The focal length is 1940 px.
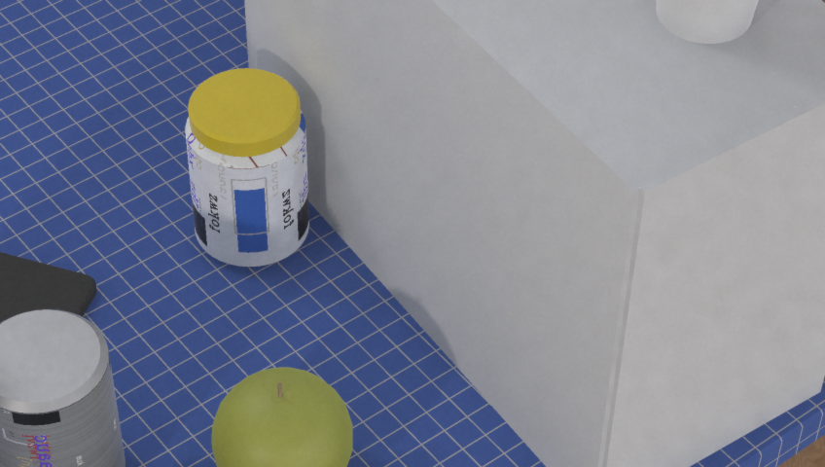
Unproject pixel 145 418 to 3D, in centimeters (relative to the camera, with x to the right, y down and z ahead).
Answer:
(-16.0, 11.1, 116.4)

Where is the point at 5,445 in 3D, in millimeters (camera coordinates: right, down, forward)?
(-222, 115, 1058)

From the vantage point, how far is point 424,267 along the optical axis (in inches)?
46.29

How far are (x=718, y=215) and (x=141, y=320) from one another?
15.99 inches

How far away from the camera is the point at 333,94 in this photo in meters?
1.188

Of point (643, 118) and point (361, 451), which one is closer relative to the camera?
point (643, 118)

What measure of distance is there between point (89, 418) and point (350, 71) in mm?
260

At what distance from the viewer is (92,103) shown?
135.8cm

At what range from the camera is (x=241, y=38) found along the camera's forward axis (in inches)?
55.49

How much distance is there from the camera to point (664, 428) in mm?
1095

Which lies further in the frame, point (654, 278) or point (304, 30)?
point (304, 30)

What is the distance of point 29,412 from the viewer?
1030 millimetres

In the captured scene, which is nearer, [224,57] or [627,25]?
[627,25]

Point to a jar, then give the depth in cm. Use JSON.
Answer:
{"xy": [248, 167], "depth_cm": 118.1}

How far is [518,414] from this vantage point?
1.147 m

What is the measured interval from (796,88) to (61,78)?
593mm

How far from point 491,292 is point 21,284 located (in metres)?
0.314

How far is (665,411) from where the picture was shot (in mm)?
1083
